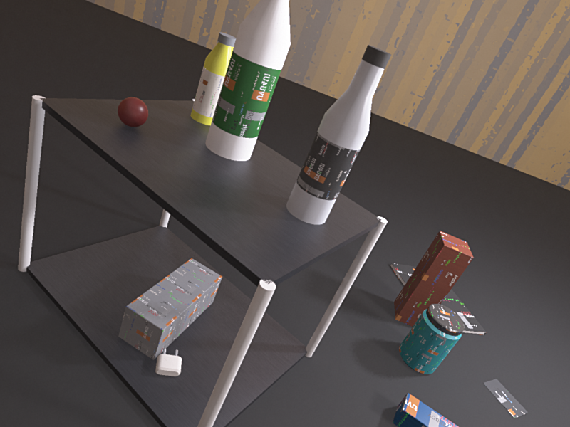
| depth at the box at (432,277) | 94.8 cm |
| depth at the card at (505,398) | 91.3 cm |
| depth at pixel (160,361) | 64.9 cm |
